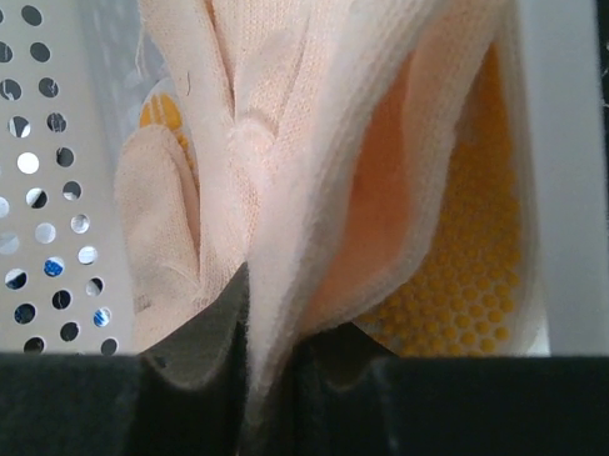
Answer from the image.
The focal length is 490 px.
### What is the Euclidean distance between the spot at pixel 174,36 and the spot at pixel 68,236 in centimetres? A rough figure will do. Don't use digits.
Eleven centimetres.

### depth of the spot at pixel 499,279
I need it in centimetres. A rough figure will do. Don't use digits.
Twelve centimetres.

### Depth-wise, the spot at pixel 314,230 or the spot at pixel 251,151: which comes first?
The spot at pixel 314,230.

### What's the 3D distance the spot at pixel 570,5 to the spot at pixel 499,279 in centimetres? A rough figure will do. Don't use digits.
Six centimetres.

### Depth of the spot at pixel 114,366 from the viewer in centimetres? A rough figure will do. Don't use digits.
Three centimetres.

